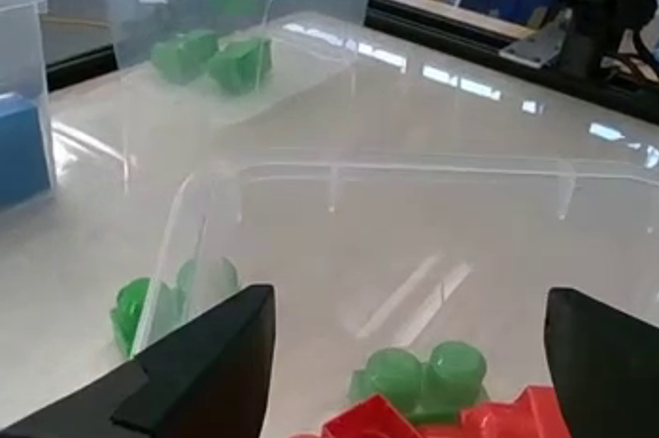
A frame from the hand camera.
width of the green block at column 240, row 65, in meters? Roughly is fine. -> ~0.05 meters.
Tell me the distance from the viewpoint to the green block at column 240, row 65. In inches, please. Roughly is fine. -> ~21 inches.
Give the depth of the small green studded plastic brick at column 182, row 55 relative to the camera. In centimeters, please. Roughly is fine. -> ~52 centimeters.
